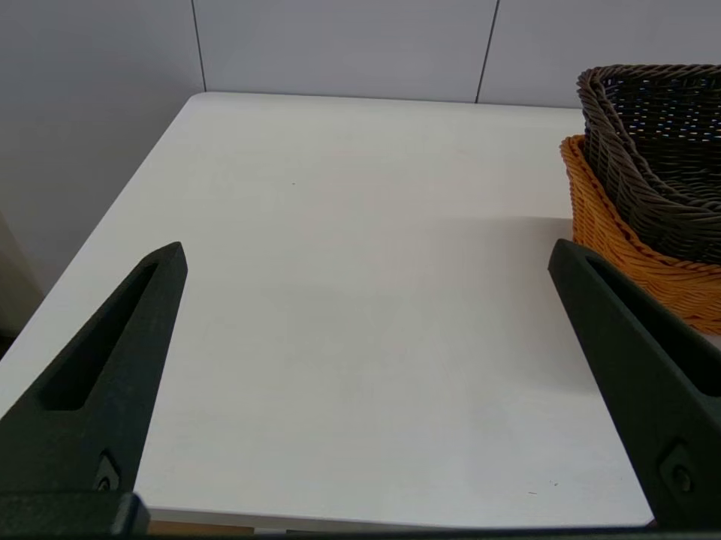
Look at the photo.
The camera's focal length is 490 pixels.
(1) Which sits closer to the camera, the spot at pixel <433, 141> or the dark brown basket at <701, 151>, in this frame? Reply in plain English.
Solution: The nearer to the camera, of the spot at pixel <433, 141> and the dark brown basket at <701, 151>, is the dark brown basket at <701, 151>.
(2) What's the distance between the dark brown basket at <701, 151> and the spot at pixel <79, 34>, in inches? Reply in plain English.
Solution: The spot at pixel <79, 34> lies at a distance from the dark brown basket at <701, 151> of about 29.6 inches.
(3) At what distance from the camera does the spot at pixel <475, 196> appear, in inches? Reply in plain English.
Solution: The spot at pixel <475, 196> sits 20.7 inches from the camera.
(4) need distance the spot at pixel <312, 244> to the spot at pixel <290, 46>
(in inches) Reply in plain English.
Solution: From the spot at pixel <312, 244> to the spot at pixel <290, 46> it is 13.7 inches.
(5) What's the camera depth reading for the spot at pixel <312, 244>, in inches? Reply in plain English.
Solution: The range from the camera to the spot at pixel <312, 244> is 17.5 inches.
(6) How far from the camera would you say the spot at pixel <79, 34> is, in inches? Reply in plain English.
Solution: The picture puts the spot at pixel <79, 34> at a depth of 24.9 inches.
(7) What's the camera's distance to the spot at pixel <231, 434>, in inches? Reply in plain English.
Solution: In this image, the depth of the spot at pixel <231, 434> is roughly 11.7 inches.
(8) Where along the depth axis is the spot at pixel <290, 46>, counting from the camera, in inches? Reply in plain English.
Solution: Measured from the camera, the spot at pixel <290, 46> is 25.6 inches away.
